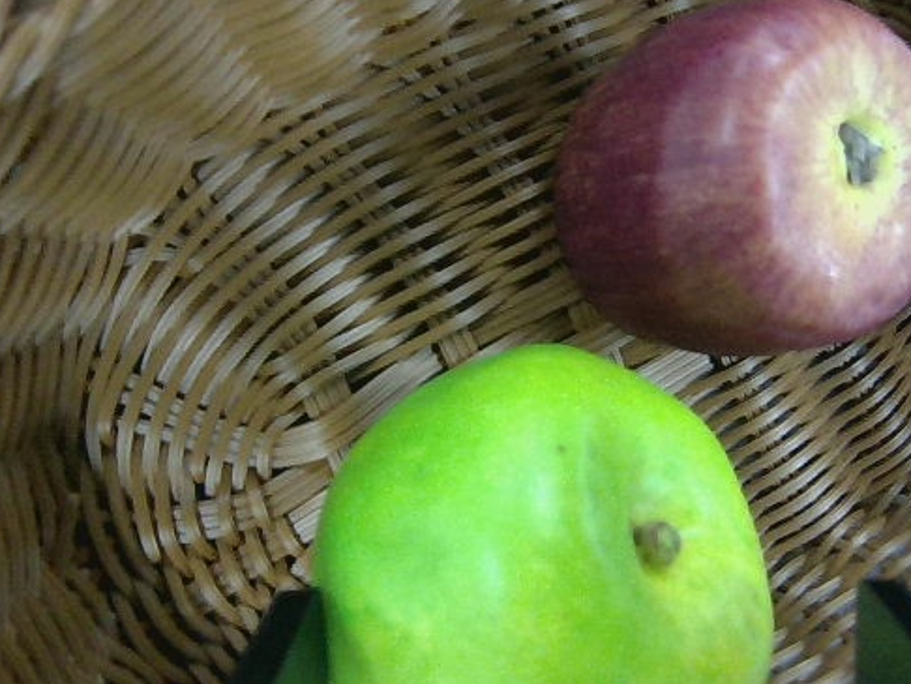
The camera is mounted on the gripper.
- If I'm looking through this camera, how far away is the apple @ x=542, y=568?
- Approximately 12.9 centimeters.
